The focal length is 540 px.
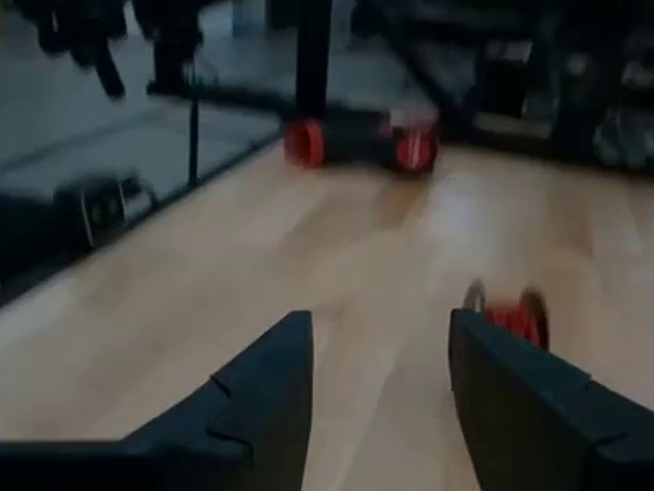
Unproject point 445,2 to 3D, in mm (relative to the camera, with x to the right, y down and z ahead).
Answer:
(245, -504, 1111)

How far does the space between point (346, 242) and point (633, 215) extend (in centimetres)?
31.8

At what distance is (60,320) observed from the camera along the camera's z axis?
34.9cm

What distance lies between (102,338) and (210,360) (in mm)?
71

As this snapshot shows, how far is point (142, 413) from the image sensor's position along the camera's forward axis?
0.284 m

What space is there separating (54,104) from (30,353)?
366.2 cm

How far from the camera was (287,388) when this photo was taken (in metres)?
0.072

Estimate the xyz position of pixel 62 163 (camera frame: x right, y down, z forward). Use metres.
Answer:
(-1.292, -0.399, 2.636)

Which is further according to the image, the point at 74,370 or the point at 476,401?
the point at 74,370

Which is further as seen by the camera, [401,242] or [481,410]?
[401,242]

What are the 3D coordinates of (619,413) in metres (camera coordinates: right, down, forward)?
(0.035, 0.020, 0.065)

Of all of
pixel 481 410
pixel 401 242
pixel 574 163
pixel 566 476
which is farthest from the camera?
pixel 574 163

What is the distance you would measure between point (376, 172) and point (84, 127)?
117.79 inches

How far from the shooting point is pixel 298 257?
44.0 centimetres

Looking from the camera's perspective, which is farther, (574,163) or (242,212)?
(574,163)

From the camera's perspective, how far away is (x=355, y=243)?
467 mm

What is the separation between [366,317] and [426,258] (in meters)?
0.102

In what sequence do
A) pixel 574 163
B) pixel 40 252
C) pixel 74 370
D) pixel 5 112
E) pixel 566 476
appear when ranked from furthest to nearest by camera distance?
pixel 5 112 > pixel 574 163 > pixel 40 252 > pixel 74 370 > pixel 566 476

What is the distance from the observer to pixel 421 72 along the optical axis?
0.713 meters

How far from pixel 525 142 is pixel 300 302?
0.456m

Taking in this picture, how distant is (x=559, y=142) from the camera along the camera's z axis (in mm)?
688

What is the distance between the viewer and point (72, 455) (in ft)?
0.117

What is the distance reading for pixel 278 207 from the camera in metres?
0.521
